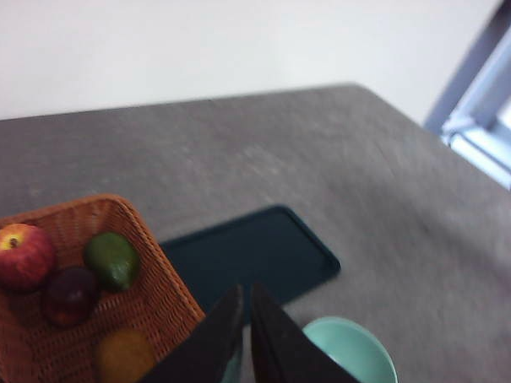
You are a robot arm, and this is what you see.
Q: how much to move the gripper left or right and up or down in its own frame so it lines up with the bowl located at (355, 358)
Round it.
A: In the gripper's own frame, pointing the fingers straight at the bowl located at (355, 358) calls for a shift of 13 centimetres right and 28 centimetres down.
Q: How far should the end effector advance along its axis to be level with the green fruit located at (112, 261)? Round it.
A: For the fingertips to be even with the green fruit located at (112, 261), the arm must advance 29 centimetres.
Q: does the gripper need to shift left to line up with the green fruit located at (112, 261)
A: Yes
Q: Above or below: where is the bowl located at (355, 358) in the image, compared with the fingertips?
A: In the image, the bowl located at (355, 358) is below the fingertips.
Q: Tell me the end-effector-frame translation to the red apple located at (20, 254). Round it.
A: Using the gripper's own axes, the move from the fingertips to the red apple located at (20, 254) is 24 centimetres left, 12 centimetres down and 26 centimetres forward.
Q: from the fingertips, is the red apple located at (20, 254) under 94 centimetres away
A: Yes
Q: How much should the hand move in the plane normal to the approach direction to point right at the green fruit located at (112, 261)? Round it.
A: To line the gripper up with the green fruit located at (112, 261) in its own frame, it should move 16 centimetres left and 15 centimetres down.
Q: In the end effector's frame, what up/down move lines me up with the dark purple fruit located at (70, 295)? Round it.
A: The gripper's vertical error to the dark purple fruit located at (70, 295), expressed in its own frame, is 16 centimetres down.
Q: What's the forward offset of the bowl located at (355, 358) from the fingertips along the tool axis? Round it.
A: Only counting the approach direction, the bowl located at (355, 358) is forward of the fingertip plane by 27 centimetres.
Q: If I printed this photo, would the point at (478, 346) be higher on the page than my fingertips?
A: No.
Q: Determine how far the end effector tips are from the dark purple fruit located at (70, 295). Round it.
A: The gap between the jaw tips and the dark purple fruit located at (70, 295) is about 34 centimetres.
